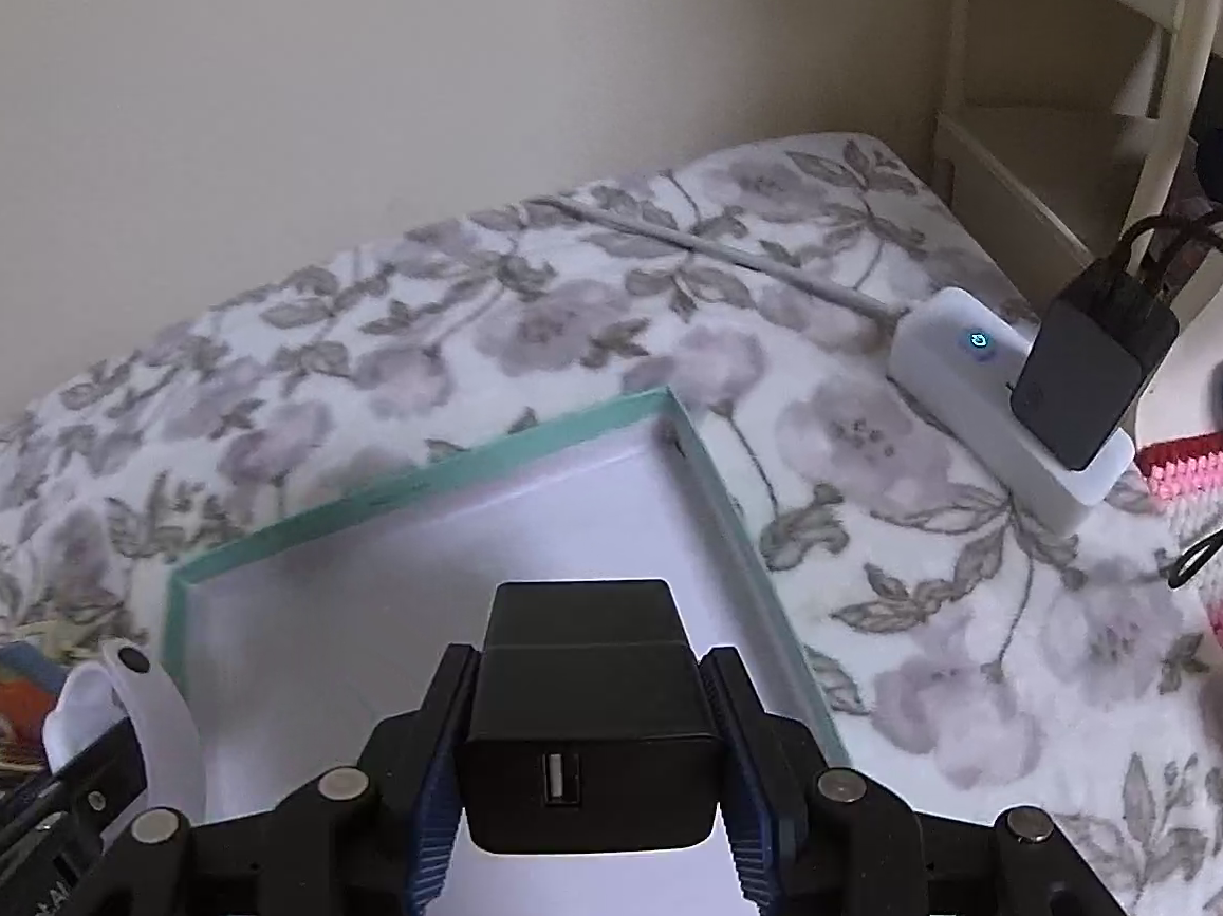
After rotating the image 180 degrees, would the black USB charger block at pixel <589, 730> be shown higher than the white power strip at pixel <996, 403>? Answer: yes
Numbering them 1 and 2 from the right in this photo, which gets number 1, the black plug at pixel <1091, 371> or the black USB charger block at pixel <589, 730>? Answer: the black plug
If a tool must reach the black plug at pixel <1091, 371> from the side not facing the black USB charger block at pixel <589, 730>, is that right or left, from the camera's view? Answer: right
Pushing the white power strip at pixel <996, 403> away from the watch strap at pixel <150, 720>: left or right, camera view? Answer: right
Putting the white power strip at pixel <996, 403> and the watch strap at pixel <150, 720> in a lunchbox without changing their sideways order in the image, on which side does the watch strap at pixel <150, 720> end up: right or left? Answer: left
